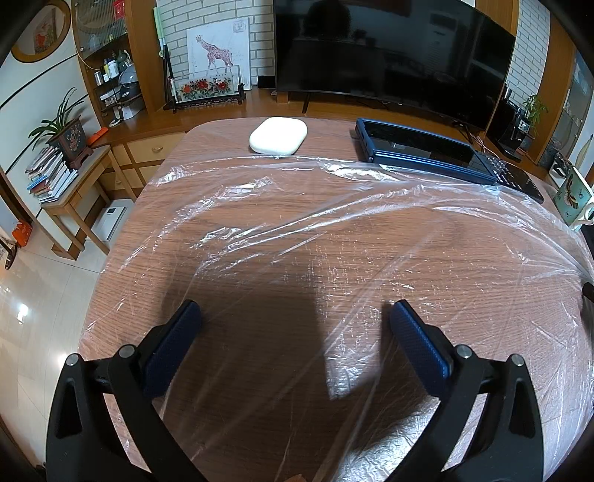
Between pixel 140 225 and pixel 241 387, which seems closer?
pixel 241 387

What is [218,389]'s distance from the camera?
0.089 meters

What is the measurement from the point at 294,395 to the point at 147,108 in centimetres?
163.8

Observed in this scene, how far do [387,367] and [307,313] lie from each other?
2.02 inches

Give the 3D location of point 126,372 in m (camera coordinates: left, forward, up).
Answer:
(0.055, 0.049, -0.043)

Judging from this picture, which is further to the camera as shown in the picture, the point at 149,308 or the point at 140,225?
the point at 140,225

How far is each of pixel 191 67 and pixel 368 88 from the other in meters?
1.084

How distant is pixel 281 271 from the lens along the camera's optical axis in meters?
0.127

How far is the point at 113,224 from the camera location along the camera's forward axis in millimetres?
1222

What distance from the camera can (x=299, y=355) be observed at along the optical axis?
0.330 ft

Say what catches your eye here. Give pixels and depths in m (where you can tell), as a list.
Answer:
- white oval case (278, 135): 0.186 m
- round wooden table (223, 137): 0.212 m
- TV (390, 52)

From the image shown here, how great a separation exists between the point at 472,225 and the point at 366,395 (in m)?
0.156

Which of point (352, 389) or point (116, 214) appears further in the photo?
point (116, 214)

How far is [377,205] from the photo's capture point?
0.508 feet

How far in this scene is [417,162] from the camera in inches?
6.81

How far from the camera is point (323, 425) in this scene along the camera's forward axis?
0.261 feet

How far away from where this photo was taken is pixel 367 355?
0.100 metres

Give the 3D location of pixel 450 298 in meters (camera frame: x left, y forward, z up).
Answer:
(-0.097, 0.114, -0.035)
